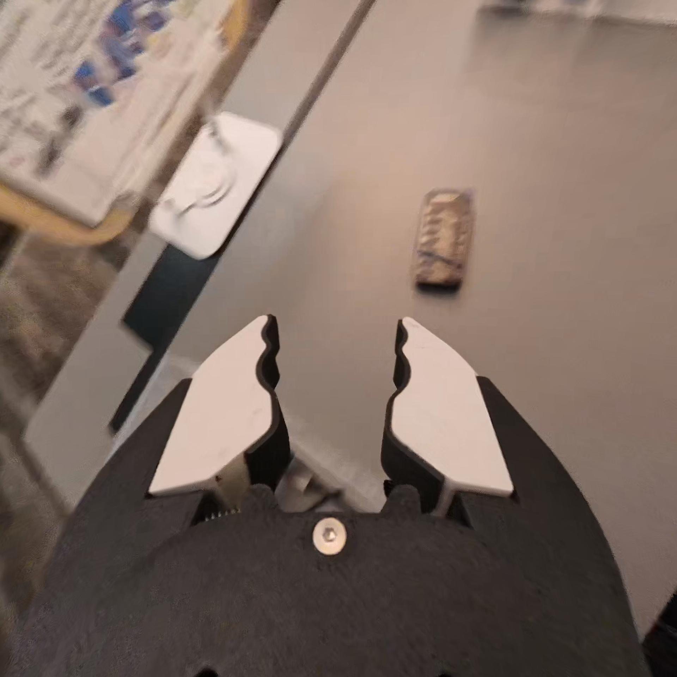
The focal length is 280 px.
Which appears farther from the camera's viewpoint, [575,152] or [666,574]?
[575,152]

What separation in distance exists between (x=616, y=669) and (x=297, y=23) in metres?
0.71

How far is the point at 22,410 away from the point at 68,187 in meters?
2.20

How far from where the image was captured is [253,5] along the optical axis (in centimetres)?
159.0

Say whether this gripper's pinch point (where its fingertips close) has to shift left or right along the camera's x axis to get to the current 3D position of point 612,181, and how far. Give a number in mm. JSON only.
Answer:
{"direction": "right", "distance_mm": 275}

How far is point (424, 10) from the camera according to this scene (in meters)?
0.39

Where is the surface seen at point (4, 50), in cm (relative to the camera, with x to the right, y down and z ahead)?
(-26.2, -22.6, 22.3)

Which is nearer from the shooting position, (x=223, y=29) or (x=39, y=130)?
(x=39, y=130)

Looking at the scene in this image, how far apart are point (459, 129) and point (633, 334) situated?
0.953ft

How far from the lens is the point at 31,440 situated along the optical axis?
1.599 feet

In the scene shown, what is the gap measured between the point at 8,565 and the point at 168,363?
229.8 cm

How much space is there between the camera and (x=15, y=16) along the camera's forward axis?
22.0cm

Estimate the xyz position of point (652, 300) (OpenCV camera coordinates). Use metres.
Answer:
(0.285, -0.034, 0.258)

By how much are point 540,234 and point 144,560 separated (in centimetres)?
37.8

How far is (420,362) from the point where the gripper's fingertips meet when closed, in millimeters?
58

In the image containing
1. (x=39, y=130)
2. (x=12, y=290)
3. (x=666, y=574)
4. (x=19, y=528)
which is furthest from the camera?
(x=12, y=290)

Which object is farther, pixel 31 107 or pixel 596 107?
pixel 596 107

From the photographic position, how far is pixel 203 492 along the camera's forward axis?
0.198 ft

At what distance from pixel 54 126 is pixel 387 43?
0.42 m

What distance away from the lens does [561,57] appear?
32.2 cm

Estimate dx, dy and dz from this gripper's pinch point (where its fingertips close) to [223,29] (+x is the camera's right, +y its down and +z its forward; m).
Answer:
(-0.119, -0.313, 0.152)

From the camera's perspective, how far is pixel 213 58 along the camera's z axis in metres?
0.29

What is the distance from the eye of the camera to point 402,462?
0.07 m

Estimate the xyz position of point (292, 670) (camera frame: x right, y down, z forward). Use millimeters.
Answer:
(-6, 43, 37)

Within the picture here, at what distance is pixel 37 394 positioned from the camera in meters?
1.65

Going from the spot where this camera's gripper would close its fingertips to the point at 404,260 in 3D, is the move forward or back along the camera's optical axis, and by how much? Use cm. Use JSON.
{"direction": "forward", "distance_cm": 19.4}

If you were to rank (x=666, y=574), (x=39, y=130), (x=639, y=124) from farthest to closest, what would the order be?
(x=639, y=124) > (x=39, y=130) > (x=666, y=574)
